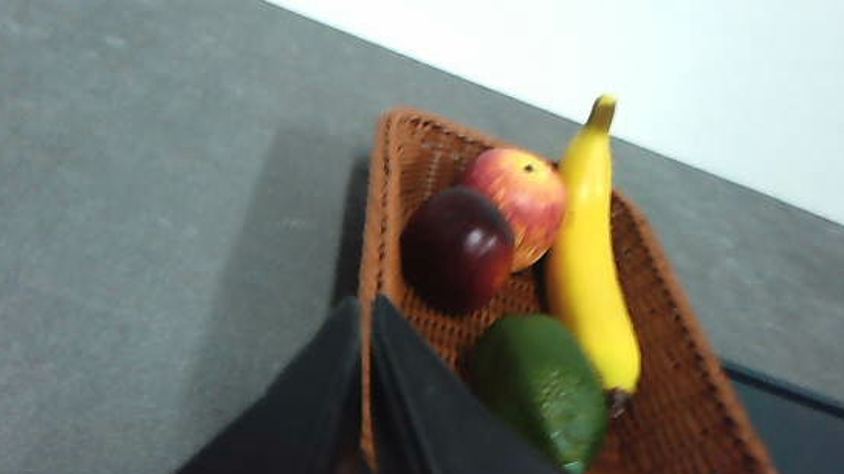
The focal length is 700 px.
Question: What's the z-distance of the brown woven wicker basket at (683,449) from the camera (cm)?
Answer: 34.5 centimeters

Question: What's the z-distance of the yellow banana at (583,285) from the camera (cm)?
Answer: 41.4 centimeters

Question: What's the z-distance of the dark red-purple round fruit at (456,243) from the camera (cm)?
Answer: 37.7 centimeters

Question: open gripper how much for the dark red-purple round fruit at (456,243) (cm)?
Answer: 6.2 centimeters

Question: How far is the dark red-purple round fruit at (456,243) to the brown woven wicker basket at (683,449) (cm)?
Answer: 14.7 centimeters

